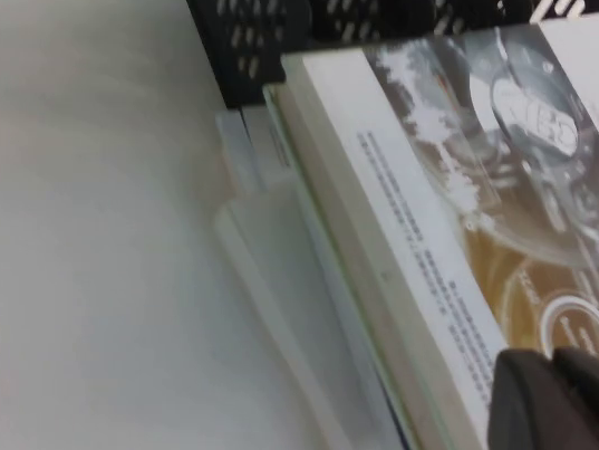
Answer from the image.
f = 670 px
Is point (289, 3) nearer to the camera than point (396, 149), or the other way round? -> Point (396, 149).
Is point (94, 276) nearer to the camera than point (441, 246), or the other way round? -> Point (441, 246).
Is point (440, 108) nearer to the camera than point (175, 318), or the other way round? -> Point (440, 108).
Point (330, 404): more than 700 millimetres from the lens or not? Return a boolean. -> False
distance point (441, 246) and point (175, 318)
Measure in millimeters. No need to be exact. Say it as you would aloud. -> One hundred fifty-eight millimetres.
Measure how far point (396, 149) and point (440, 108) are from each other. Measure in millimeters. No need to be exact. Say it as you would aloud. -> Thirty-three millimetres.
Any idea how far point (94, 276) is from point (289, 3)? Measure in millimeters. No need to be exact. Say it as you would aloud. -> One hundred sixty-nine millimetres.
